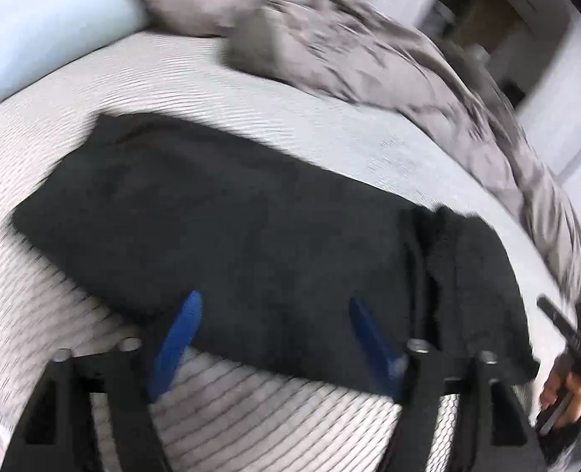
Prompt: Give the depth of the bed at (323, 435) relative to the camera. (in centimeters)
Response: Somewhere near 16.6 centimeters.

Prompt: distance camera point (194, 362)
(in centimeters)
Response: Around 16.3 centimeters.

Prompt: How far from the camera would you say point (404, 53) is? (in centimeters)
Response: Estimated at 58.1 centimeters.

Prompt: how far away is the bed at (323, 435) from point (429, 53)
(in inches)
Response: Approximately 35.1 inches.

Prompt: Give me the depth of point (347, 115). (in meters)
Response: 0.469 meters or so.

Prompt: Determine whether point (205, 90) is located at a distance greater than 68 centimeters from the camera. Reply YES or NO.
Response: NO

